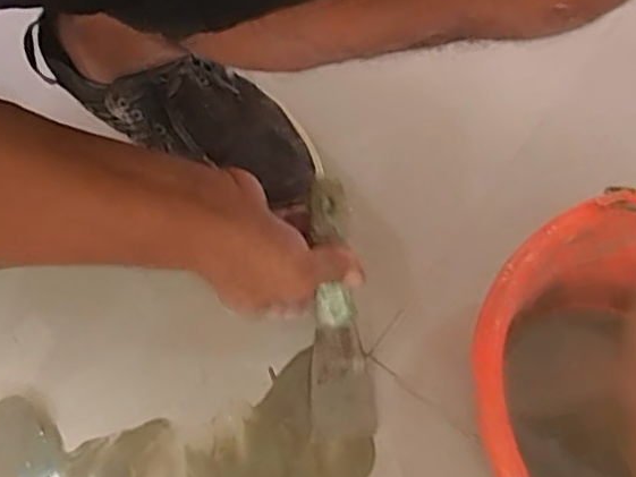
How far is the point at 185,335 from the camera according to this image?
1.801ft

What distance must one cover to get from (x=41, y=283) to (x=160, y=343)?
4.39 inches

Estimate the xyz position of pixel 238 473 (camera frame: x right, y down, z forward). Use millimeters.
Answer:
(-63, 177, 511)

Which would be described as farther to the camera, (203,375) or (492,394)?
(203,375)

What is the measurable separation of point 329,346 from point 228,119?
20.0 centimetres

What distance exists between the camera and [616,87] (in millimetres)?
640

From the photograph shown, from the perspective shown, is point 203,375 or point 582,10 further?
point 203,375

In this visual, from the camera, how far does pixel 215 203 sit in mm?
399

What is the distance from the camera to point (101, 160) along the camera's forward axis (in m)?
0.350

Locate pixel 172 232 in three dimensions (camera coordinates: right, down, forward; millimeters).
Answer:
(-82, -3, 373)

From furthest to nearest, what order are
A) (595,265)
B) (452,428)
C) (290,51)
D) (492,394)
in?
1. (452,428)
2. (595,265)
3. (492,394)
4. (290,51)

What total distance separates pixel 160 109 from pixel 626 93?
406mm

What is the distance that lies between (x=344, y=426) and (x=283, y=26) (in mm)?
319

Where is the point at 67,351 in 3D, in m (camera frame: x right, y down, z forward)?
(-0.205, 0.092, 0.534)

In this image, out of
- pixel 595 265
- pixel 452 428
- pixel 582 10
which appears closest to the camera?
pixel 582 10

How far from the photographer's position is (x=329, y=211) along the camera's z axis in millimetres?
485

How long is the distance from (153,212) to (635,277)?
13.32 inches

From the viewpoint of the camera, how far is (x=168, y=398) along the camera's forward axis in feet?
1.735

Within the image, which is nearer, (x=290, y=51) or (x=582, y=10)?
(x=582, y=10)

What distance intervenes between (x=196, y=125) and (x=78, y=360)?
21.1cm

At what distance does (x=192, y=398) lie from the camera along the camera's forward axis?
531 mm

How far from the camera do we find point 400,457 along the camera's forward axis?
526 mm

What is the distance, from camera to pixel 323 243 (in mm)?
480
